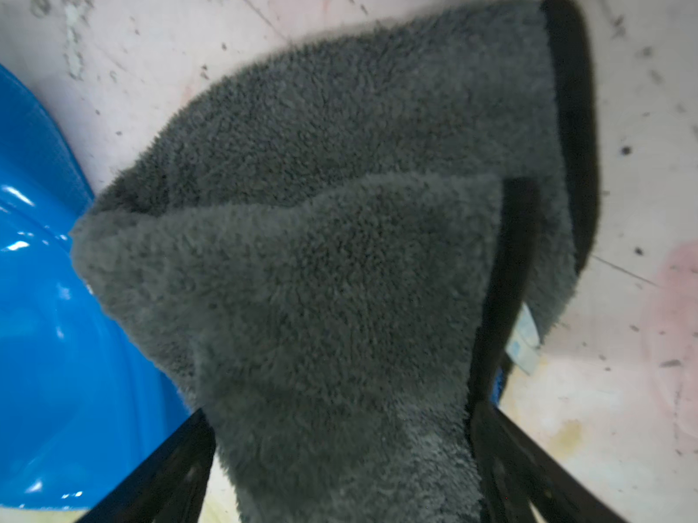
* **point (x=70, y=484) observed depth (centimetres):** 14.6
* **more distant of point (x=102, y=324) / point (x=539, y=439):** point (x=539, y=439)
* **camera depth of point (x=579, y=83) (centimetres):** 8.4
* **point (x=438, y=161) camera range (centimetres):** 8.7
* **point (x=530, y=35) depth estimate (centimetres):** 8.0
* **Distance (point (x=102, y=324), point (x=530, y=35)) (centimetres):** 17.1
